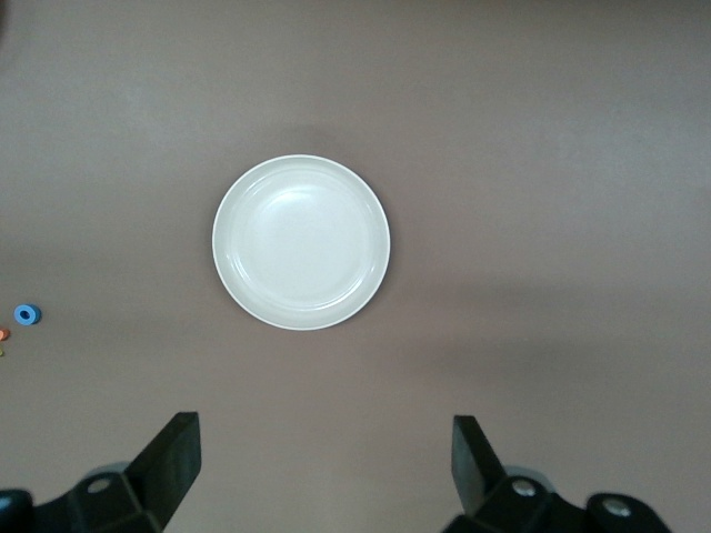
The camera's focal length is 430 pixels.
From this vantage point, how far off is the surface at x=497, y=234, in centimeters?
Answer: Around 50.9 centimeters
Let me know whether the surface at x=623, y=32 is farther from the camera than 20 centimeters. Return a boolean.
Answer: True
Can you tell how far the surface at x=532, y=360 is from the camera, in centimeters?
Answer: Around 53.7 centimeters
How far off is the surface at x=643, y=329 from whoever took this picture, in centimeters?
Answer: Around 53.3 centimeters
What's the distance to the surface at x=23, y=214 from the camera position, in centimeters?
Answer: Around 49.5 centimeters
How far apart are the surface at x=643, y=329 and the surface at x=23, y=214 in real space, point to point, in centimeters?
Answer: Around 76.0 centimeters
Please report the distance between the lens and the surface at x=631, y=433. In centimeters, please.
Answer: Around 55.8 centimeters
